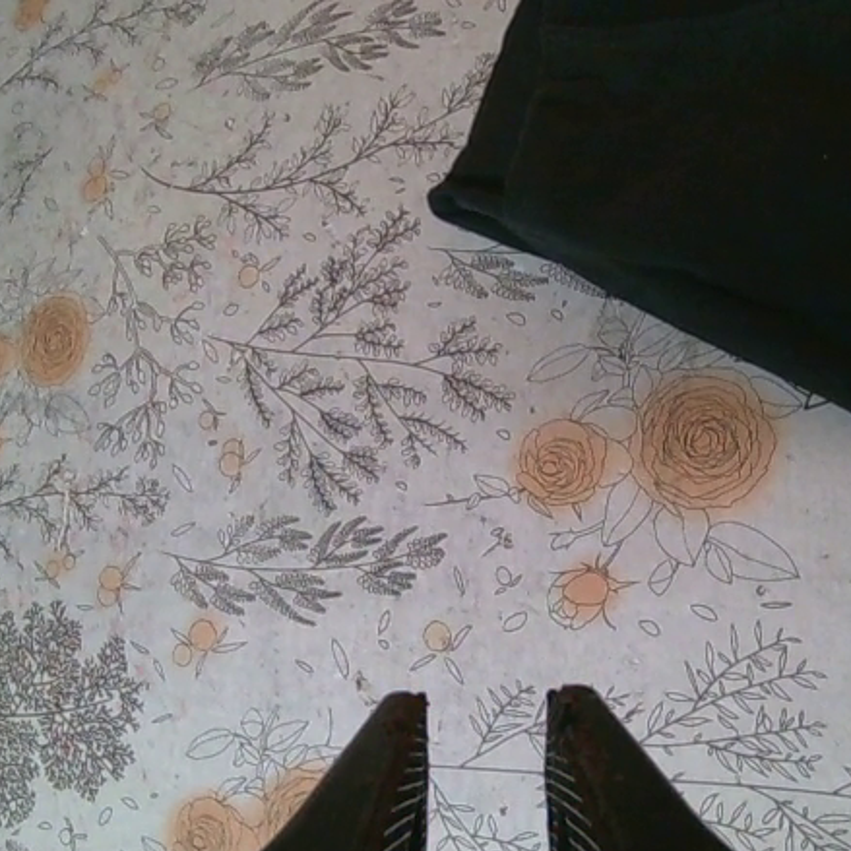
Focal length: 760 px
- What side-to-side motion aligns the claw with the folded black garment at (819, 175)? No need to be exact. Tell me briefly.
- Should be 9cm to the right.
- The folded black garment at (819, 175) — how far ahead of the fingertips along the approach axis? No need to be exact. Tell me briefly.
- Still 14cm.
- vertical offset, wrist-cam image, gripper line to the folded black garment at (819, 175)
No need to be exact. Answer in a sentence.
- Offset is 5cm up.
